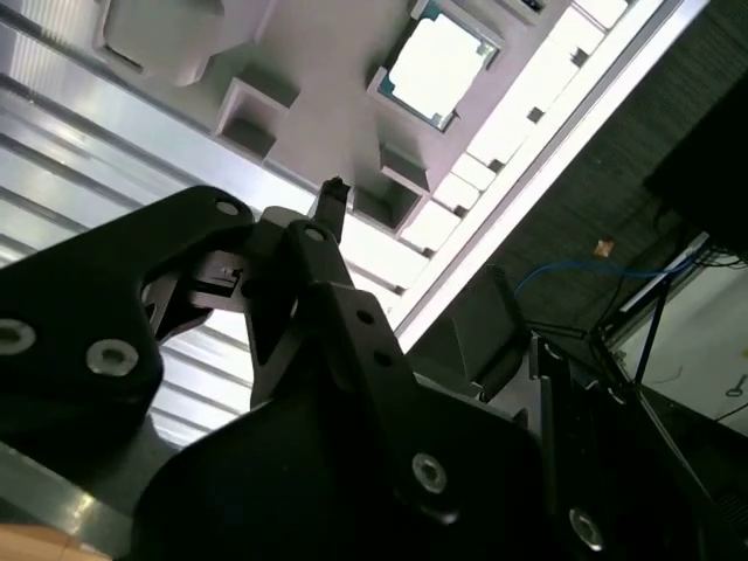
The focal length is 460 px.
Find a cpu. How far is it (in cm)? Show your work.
Pixel: (442, 66)
Edge pixels: (403, 45), (467, 89)
Apparent size = √((467 - 403)² + (89 - 45)²) = 78 px
Actual size ≈ 4.4 cm
Distance = focal length × actual size / apparent size = 460 × 4.4 / 78 = 25.9 cm
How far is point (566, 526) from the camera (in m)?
0.067
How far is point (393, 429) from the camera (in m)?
0.068
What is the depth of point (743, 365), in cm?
127.4
